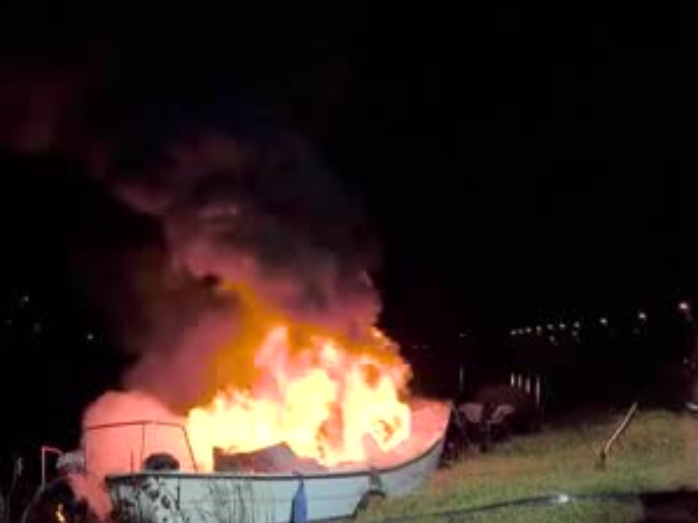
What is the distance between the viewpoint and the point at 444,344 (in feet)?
182

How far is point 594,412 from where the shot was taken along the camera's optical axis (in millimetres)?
32598

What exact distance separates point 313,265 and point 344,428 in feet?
14.0

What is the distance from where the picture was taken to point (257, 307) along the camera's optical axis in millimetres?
27637

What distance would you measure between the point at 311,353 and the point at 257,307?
173 centimetres

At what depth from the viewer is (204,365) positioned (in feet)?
89.3

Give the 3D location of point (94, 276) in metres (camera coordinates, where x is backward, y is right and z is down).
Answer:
(-71.54, -10.14, 0.61)

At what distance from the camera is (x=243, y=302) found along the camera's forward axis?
2793 cm

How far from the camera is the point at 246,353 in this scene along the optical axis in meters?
27.0

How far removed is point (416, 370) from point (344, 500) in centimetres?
2671

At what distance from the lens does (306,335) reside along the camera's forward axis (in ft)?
87.9

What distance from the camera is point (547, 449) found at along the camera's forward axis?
2509cm

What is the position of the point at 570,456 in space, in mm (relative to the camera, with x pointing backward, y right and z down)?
(-23179, 2947, 2598)

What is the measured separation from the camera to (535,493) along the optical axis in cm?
1834

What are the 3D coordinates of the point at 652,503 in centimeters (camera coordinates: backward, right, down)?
(-1691, 295, 236)
